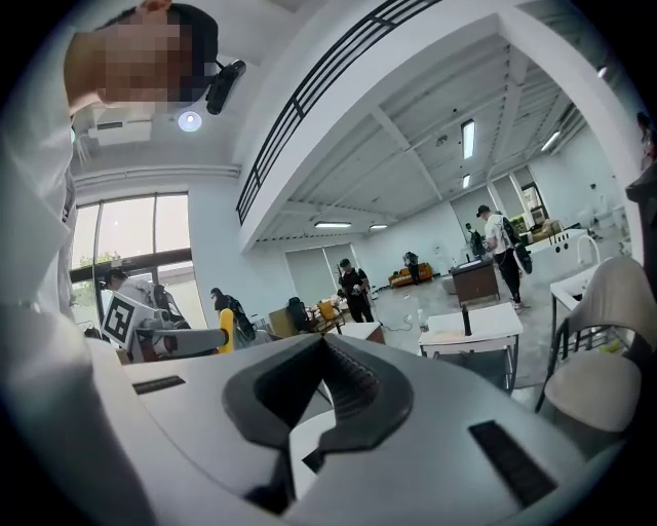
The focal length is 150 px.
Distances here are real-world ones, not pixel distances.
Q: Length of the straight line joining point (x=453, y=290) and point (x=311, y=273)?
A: 4.04m
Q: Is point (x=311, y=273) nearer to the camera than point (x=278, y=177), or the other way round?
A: Point (x=278, y=177)
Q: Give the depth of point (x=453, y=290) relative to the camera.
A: 3.16m
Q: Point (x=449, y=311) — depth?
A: 2.46m
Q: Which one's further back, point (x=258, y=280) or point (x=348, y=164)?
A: Point (x=258, y=280)
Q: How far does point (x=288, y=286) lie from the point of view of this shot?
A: 4.31m
